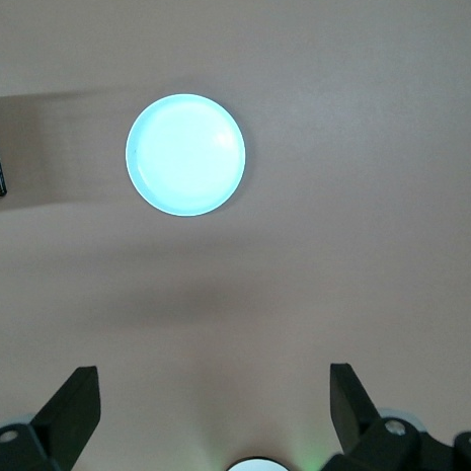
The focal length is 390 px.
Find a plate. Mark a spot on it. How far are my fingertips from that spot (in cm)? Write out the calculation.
Where the fingertips would meet: at (214, 372), depth: about 16.4 cm
Plate: at (184, 147), depth: about 61.3 cm
Forward = object depth - fingertip depth = 61.3 - 16.4 = 44.9 cm
Right of the fingertips: about -7.6 cm
Down from the fingertips: about -18.8 cm
Straight-line distance = sqrt(forward^2 + right^2 + down^2) = sqrt(44.9^2 + (-7.6)^2 + (-18.8)^2) = 49.3 cm
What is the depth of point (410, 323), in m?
0.639
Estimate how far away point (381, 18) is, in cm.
57.0
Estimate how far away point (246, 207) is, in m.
0.625
